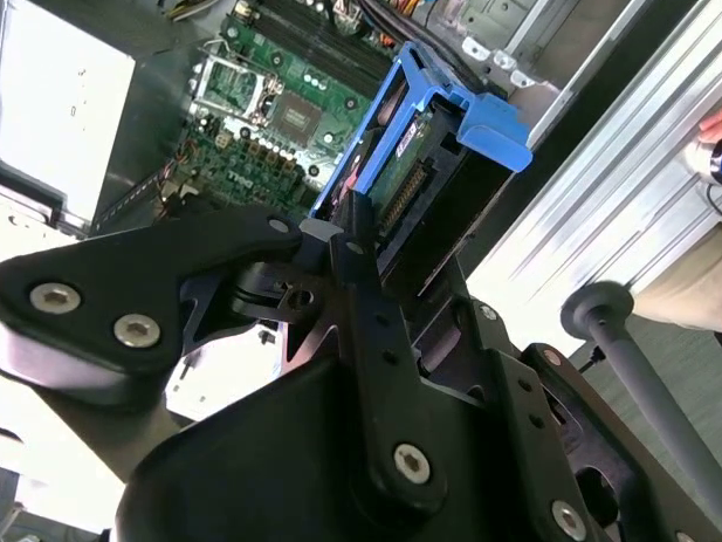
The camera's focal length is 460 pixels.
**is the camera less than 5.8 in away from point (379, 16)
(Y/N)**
N

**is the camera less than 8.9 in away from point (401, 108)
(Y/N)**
Y

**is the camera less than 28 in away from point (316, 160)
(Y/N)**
Y

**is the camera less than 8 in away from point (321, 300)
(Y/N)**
Y

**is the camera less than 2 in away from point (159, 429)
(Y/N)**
N

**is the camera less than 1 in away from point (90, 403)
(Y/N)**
N

